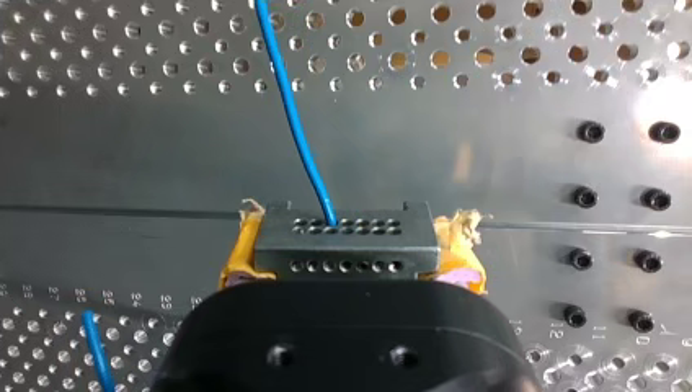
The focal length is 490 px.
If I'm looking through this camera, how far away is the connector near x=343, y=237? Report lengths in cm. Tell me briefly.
Its depth is about 11.3 cm.
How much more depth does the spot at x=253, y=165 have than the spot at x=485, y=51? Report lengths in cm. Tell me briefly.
It's 3.7 cm farther away.
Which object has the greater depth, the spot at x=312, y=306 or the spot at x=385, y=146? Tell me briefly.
The spot at x=385, y=146, it's more distant.
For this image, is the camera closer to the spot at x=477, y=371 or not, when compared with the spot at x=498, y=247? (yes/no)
yes
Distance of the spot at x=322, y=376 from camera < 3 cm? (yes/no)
no
